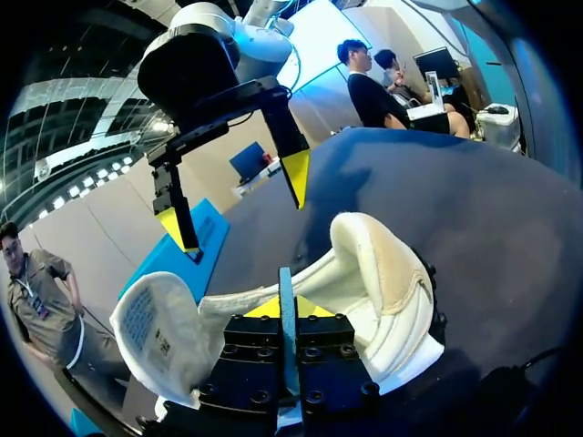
Point (238, 281) sits 0.344 m from the camera.
Point (328, 102) sits 1.635 m from the camera.
Point (388, 293) sits 0.064 m from the camera.
Point (276, 303) sits 0.101 m from the camera.
